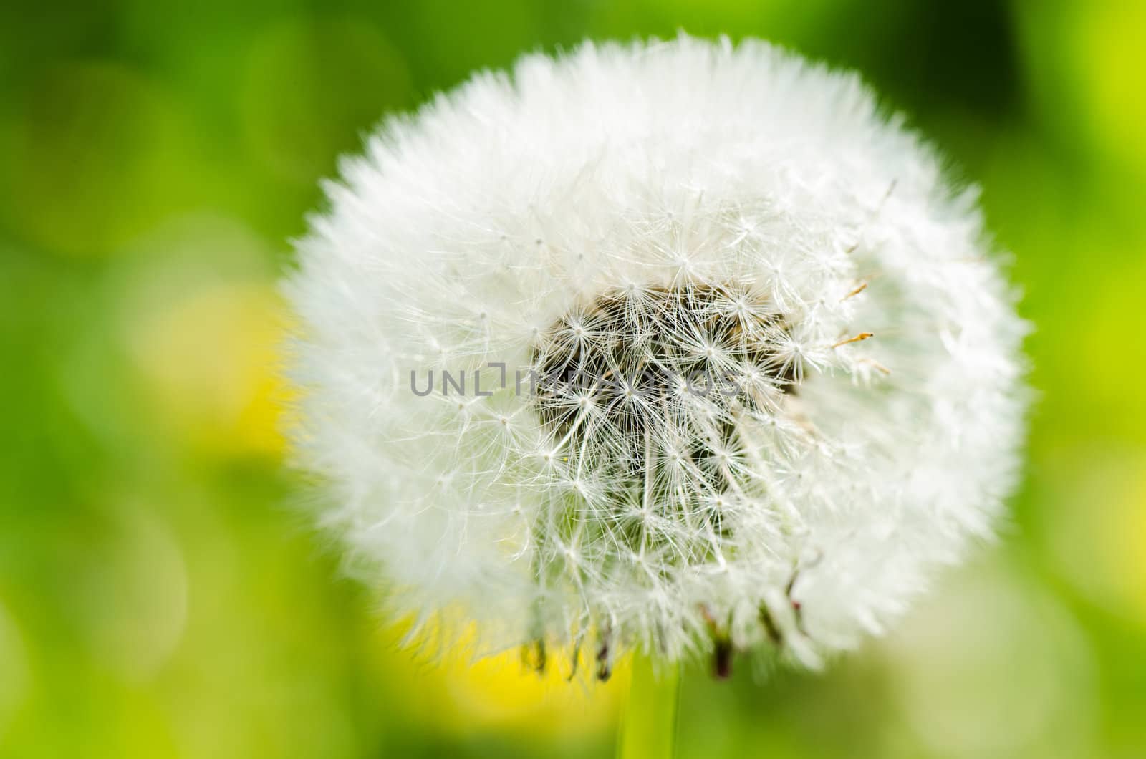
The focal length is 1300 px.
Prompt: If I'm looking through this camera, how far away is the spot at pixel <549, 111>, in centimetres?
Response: about 8.3 cm

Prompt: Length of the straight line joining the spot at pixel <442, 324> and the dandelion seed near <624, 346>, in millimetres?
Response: about 11 mm

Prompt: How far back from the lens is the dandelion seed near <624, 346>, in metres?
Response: about 0.076 m

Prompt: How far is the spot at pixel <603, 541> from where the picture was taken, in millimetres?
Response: about 78 mm

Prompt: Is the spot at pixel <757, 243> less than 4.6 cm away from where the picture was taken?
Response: nope

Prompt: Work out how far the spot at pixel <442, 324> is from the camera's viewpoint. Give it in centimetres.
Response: about 7.9 cm

